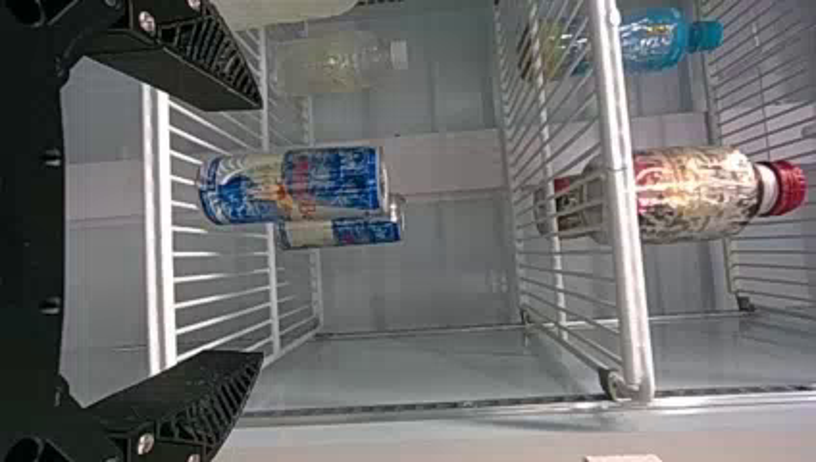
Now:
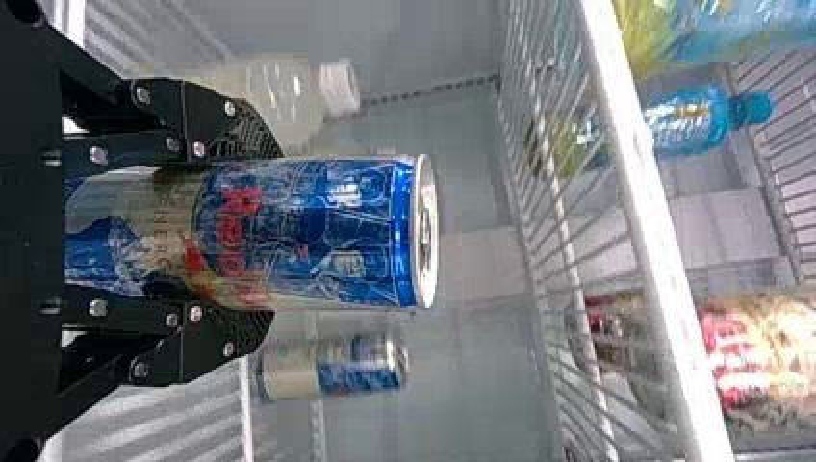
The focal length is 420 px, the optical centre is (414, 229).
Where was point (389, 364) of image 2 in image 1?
[392, 219]
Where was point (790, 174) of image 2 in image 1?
[728, 101]
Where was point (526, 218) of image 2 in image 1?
[509, 121]
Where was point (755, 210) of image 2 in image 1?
[697, 133]
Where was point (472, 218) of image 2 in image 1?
[461, 121]
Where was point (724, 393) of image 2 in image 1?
[641, 203]
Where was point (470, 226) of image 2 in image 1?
[459, 127]
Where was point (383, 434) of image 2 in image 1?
[372, 298]
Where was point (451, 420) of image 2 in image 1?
[430, 289]
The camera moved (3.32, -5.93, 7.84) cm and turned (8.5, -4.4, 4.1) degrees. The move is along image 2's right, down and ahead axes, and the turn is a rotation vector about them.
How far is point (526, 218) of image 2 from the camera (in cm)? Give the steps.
Same point in image 1: (509, 121)
Lens distortion: small
With the camera's turn undone = (509, 121) rotated by (-8.5, 4.4, -4.1) degrees = (535, 176)
Disparity in y = 176 - 218 = -42 px
Pixels from centre = 176 - 229 = -53 px
Depth = (focal length × move down - pixels from centre × move ahead) / disparity = (420 × (-5.93) - (-53) × 7.84) / (-42) = (-2490.6 - (-415.52)) / (-42) = -2075.08 / (-42) = 49.4 cm
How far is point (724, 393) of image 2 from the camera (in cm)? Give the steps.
Same point in image 1: (641, 203)
Lens distortion: small
With the camera's turn undone = (641, 203) rotated by (-8.5, 4.4, -4.1) degrees = (684, 248)
Disparity in y = 248 - 393 = -145 px
Pixels from centre = 248 - 229 = 19 px
Depth = (focal length × move down - pixels from centre × move ahead) / disparity = (420 × (-5.93) - 19 × 7.84) / (-145) = (-2490.6 - 148.96) / (-145) = -2639.56 / (-145) = 18.2 cm
